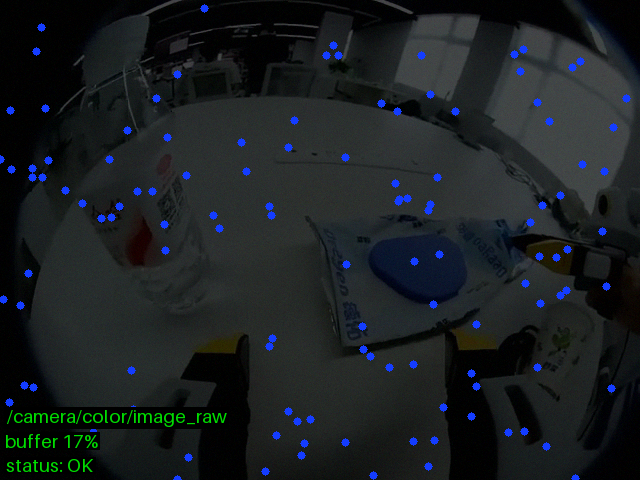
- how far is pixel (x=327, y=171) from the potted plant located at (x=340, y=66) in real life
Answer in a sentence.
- Measured point to point, the potted plant located at (x=340, y=66) and pixel (x=327, y=171) are 135.3 inches apart.
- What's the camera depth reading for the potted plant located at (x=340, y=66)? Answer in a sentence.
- The potted plant located at (x=340, y=66) has a depth from the camera of 95.0 inches.
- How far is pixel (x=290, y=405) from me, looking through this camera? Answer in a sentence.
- From the lens, pixel (x=290, y=405) is about 3.9 inches away.
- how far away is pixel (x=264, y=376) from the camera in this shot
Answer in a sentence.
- The depth of pixel (x=264, y=376) is 4.2 inches.
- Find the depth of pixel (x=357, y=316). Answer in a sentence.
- From where the picture was taken, pixel (x=357, y=316) is about 5.4 inches away.
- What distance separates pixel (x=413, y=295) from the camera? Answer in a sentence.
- Relative to the camera, pixel (x=413, y=295) sits at a depth of 6.3 inches.
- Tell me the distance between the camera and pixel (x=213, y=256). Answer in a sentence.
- Along the camera's viewing axis, pixel (x=213, y=256) is 6.1 inches out.
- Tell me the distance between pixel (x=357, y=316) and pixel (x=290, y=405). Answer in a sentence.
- The direct distance between pixel (x=357, y=316) and pixel (x=290, y=405) works out to 3.0 inches.
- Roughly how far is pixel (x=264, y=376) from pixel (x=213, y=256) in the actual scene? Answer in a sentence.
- The Euclidean distance from pixel (x=264, y=376) to pixel (x=213, y=256) measures 4.2 inches.
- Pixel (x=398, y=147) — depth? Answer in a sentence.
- The z-distance from the camera to pixel (x=398, y=147) is 16.8 inches.
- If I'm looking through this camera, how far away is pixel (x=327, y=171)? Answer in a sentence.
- By my estimate, pixel (x=327, y=171) is 11.0 inches from the camera.
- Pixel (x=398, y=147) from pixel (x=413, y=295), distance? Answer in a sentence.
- As the crow flies, pixel (x=398, y=147) to pixel (x=413, y=295) is 15.0 inches.
